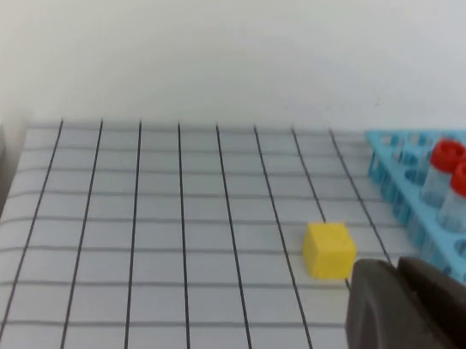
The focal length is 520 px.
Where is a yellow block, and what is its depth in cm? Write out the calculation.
Pixel: (329, 250)
Endpoints: (329, 223), (329, 279)
Span in the image = 279 - 223 = 56 px
Real span ~ 5.4 cm
Depth = focal length * real span / span in the image = 520 * 5.4 / 56 = 50.1 cm
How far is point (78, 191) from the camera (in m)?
0.603
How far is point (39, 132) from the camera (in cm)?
69.9
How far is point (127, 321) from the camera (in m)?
0.459
